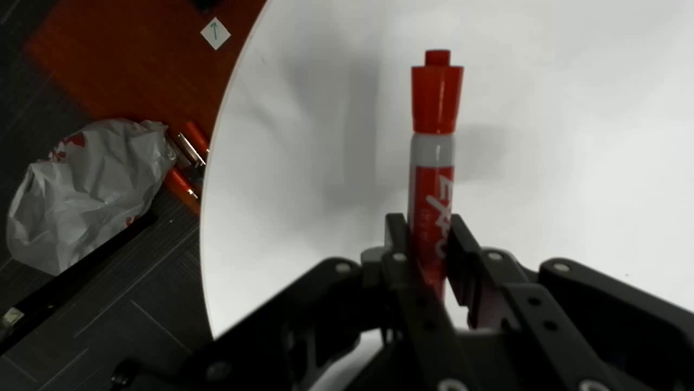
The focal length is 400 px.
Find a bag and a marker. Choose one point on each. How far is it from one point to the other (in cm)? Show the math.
Bag: at (91, 190), depth: about 77.2 cm
Marker: at (432, 158), depth: about 14.1 cm
Gap in the image plane: about 53.0 cm
Depth gap = 77.2 - 14.1 = 63.1 cm
Total distance = sqrt(gap in the image plane^2 + depth gap^2) = sqrt(53.0^2 + 63.1^2) = 82.4 cm
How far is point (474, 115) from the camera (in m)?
0.211
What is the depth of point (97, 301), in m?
1.142
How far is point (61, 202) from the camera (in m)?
0.753
